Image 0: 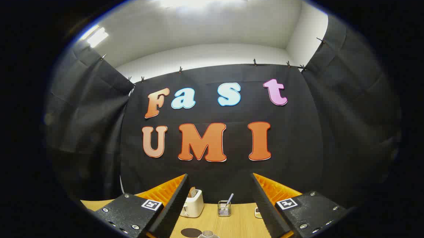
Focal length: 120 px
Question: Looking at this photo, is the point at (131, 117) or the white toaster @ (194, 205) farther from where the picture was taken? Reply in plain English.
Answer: I'd go with the point at (131, 117).

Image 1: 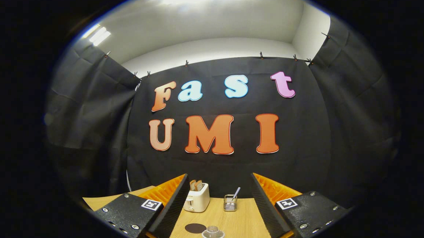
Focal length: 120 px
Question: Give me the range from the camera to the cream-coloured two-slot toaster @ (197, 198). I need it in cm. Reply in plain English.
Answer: It's 45.6 centimetres away.

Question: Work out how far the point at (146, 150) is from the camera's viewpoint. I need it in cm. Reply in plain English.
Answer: 96.2 centimetres or so.

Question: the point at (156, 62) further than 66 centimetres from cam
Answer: Yes

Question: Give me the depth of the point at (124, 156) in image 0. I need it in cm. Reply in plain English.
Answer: The camera is 94.0 centimetres from the point at (124, 156) in image 0.

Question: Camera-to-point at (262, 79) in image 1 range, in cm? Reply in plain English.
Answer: Close to 87.8 centimetres.

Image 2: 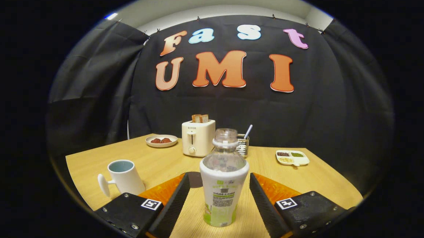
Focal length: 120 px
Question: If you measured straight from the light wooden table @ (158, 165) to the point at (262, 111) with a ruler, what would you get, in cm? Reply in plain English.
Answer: Around 60.5 centimetres, point to point.

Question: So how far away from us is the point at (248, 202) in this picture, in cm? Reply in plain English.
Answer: Somewhere near 20.1 centimetres.

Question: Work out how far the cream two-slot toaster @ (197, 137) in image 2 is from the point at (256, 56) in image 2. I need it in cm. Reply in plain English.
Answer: It's about 65.1 centimetres.

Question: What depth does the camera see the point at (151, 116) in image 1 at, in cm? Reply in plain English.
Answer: Its depth is about 107.2 centimetres.

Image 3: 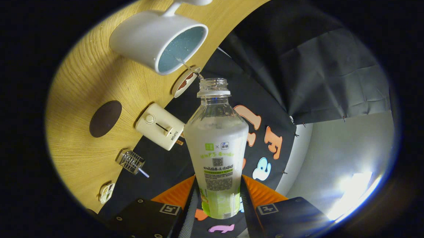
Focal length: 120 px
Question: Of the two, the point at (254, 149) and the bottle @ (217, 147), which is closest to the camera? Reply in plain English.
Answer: Closer: the bottle @ (217, 147)

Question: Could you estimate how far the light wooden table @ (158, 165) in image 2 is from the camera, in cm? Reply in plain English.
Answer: Approximately 38.1 centimetres.

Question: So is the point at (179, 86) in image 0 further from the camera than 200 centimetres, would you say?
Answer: No

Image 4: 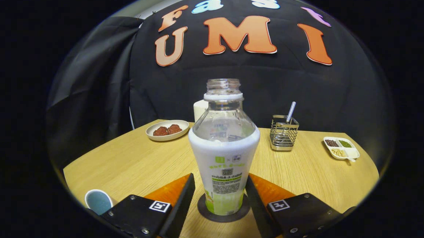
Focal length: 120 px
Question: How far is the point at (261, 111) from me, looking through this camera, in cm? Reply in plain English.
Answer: About 49.6 centimetres.

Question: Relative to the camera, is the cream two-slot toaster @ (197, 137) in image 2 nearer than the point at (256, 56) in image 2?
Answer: Yes

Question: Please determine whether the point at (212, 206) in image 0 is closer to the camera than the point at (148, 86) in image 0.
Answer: Yes

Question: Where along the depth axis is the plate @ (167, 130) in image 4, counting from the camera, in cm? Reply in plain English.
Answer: That's 37.8 centimetres.

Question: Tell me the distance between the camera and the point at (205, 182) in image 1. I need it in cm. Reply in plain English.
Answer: I'd estimate 71.6 centimetres.

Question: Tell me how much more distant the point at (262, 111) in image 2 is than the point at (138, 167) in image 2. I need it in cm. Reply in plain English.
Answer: The point at (262, 111) in image 2 is farther by 29.8 centimetres.

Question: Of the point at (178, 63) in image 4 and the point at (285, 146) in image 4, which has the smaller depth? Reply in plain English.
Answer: The point at (285, 146) in image 4 is nearer.

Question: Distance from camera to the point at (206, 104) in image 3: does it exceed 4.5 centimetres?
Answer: Yes

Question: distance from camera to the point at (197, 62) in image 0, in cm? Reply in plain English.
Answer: It's 171.7 centimetres away.

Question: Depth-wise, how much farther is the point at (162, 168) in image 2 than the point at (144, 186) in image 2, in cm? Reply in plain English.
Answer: Around 11.7 centimetres, I think.

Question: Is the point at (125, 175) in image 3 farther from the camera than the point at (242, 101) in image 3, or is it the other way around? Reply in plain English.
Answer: The point at (242, 101) in image 3.

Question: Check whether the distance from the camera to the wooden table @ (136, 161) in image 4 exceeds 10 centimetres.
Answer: Yes

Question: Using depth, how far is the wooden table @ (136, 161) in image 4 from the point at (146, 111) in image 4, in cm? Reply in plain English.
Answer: My estimate is 70.2 centimetres.

